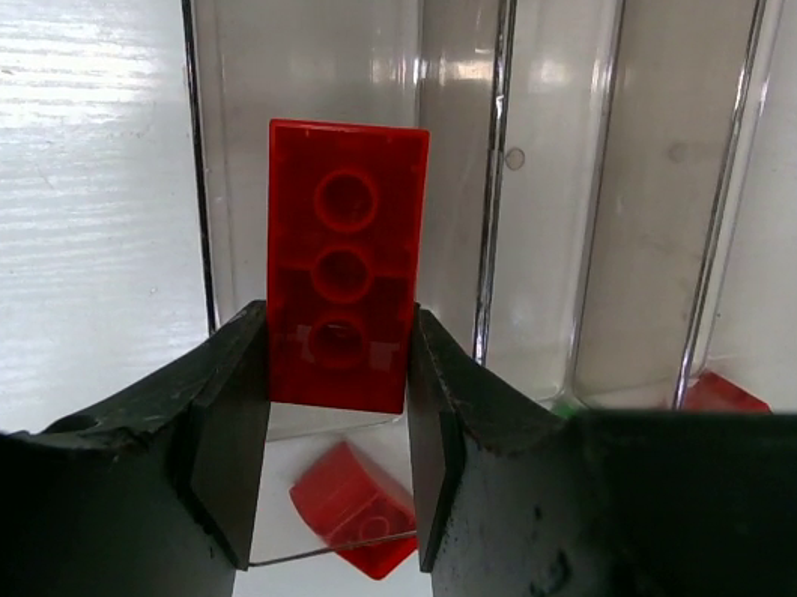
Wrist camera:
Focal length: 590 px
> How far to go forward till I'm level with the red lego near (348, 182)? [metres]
about 0.008 metres
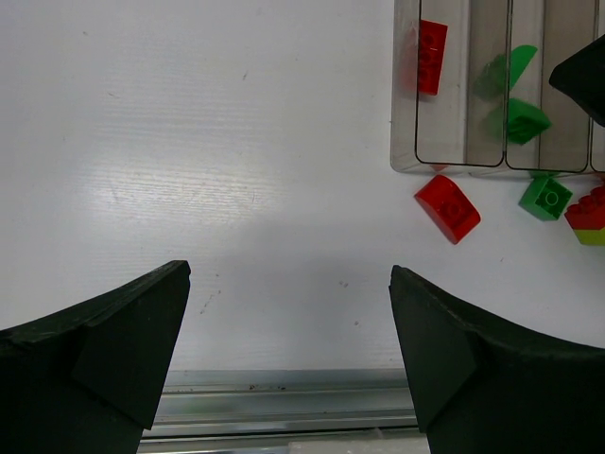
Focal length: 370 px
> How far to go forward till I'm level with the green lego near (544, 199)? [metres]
about 0.168 metres
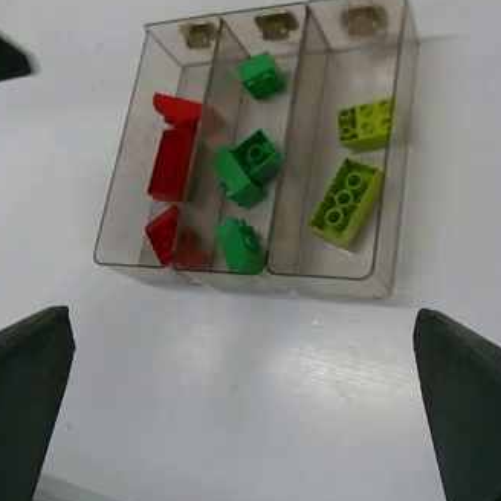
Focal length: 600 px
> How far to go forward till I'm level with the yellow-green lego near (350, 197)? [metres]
about 0.242 metres
